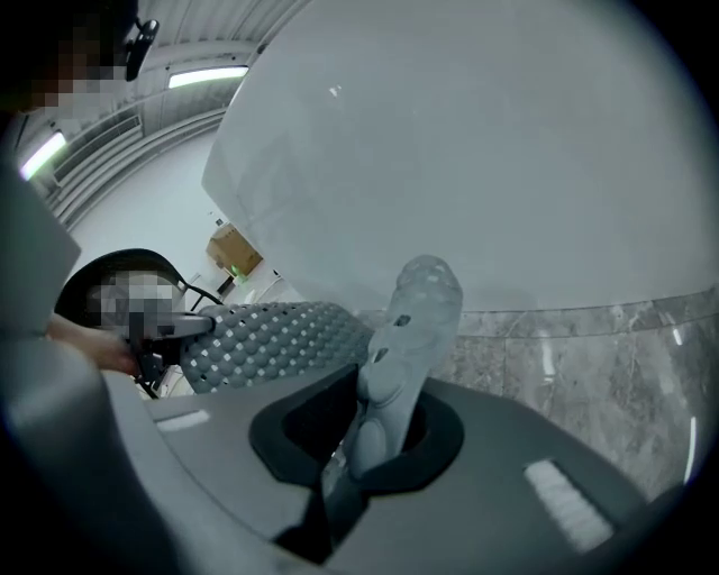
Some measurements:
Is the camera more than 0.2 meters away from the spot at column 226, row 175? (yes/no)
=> yes
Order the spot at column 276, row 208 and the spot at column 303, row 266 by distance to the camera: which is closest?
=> spot at column 276, row 208
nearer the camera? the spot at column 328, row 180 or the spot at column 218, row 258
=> spot at column 328, row 180
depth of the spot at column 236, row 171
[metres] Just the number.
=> 0.275
